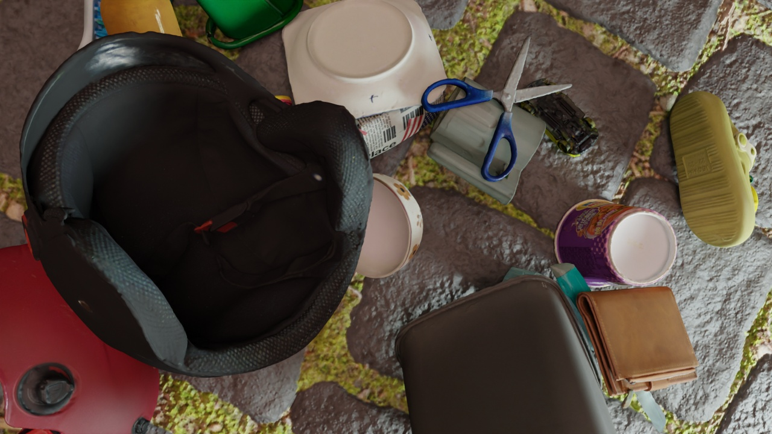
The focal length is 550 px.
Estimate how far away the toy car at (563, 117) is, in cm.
66.0
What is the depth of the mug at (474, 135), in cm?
60.9
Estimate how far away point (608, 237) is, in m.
0.59
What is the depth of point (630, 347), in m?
0.56
